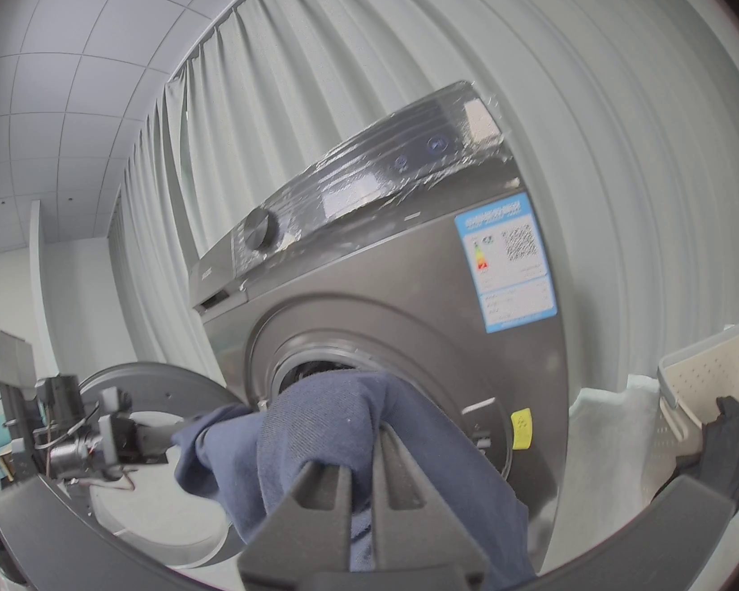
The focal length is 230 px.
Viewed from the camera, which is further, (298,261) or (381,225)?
(298,261)

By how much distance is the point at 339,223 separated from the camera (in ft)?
0.79

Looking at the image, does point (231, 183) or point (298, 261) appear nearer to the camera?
point (298, 261)

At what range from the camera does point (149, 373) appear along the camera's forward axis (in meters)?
0.29

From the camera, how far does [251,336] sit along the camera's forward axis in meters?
0.36

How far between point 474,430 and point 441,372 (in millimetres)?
86

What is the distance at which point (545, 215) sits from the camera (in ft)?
1.97

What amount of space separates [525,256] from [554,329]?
7.4 cm

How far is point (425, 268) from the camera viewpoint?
221 millimetres

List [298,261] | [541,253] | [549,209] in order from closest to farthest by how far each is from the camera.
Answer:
[541,253]
[298,261]
[549,209]

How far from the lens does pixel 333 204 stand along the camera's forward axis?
0.24m

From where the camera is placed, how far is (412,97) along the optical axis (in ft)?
2.17

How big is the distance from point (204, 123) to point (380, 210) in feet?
5.46

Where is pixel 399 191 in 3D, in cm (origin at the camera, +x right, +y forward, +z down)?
(2.9, 20.8, -9.8)

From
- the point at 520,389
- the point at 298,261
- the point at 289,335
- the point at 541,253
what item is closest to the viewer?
the point at 541,253

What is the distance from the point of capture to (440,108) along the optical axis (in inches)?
7.11

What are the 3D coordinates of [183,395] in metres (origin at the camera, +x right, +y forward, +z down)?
(-0.322, 0.314, 0.175)

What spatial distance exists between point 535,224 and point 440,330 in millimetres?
132

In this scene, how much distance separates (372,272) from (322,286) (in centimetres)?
6.7

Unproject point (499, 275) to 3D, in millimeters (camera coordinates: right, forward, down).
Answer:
(117, 194, -18)

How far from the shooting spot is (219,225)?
111.3 centimetres

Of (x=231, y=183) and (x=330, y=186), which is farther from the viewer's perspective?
(x=231, y=183)

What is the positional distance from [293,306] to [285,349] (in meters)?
0.08
